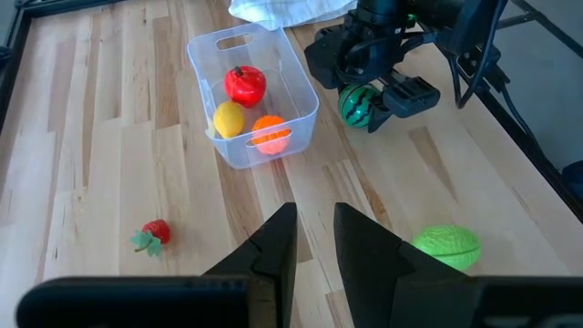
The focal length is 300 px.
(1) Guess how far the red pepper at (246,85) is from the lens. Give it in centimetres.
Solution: 40.7
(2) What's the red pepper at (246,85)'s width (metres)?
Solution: 0.058
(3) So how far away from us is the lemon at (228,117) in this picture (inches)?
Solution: 15.3
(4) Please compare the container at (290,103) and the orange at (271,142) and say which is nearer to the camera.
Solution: orange
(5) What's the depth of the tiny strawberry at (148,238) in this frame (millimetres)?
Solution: 331
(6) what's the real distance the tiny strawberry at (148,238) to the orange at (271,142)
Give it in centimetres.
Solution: 17.8
